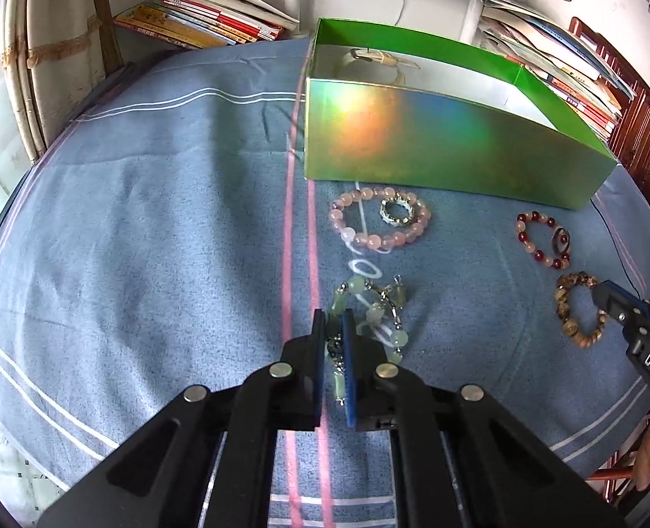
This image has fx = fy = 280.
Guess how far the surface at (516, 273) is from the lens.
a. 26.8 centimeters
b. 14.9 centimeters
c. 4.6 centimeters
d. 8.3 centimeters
b
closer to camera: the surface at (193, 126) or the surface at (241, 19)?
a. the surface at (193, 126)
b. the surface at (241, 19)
a
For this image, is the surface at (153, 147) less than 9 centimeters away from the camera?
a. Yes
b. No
b
